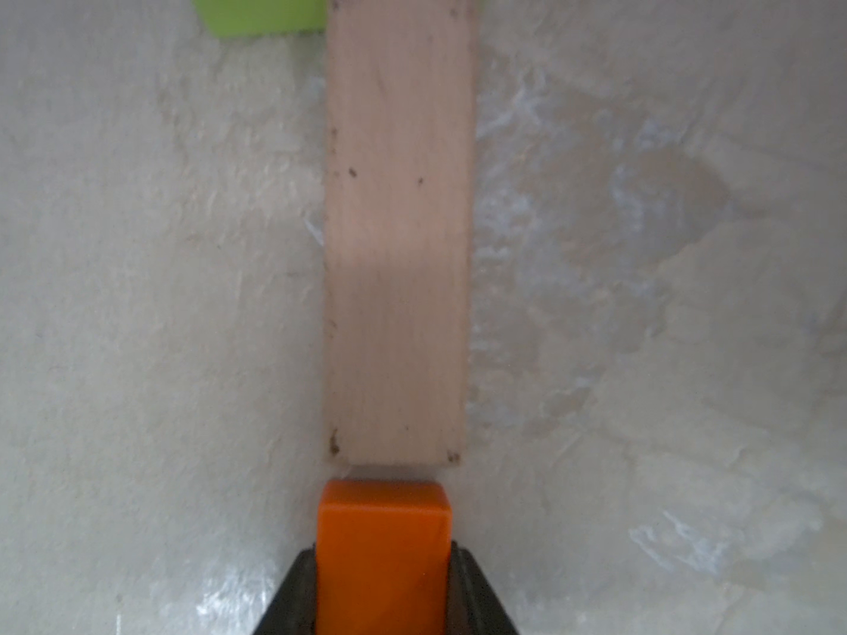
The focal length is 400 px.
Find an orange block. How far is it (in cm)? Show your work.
Position in the image: (384, 522)
Edges: (317, 597), (445, 600)
Size in the image = sqrt((445 - 317)^2 + (600 - 597)^2) = 128 px
True size ≈ 2.7 cm
Distance from the camera = focal length * true size / size in the image = 400 * 2.7 / 128 = 8.4 cm
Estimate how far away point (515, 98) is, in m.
0.092
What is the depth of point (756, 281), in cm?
9.5
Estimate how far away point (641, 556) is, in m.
0.100
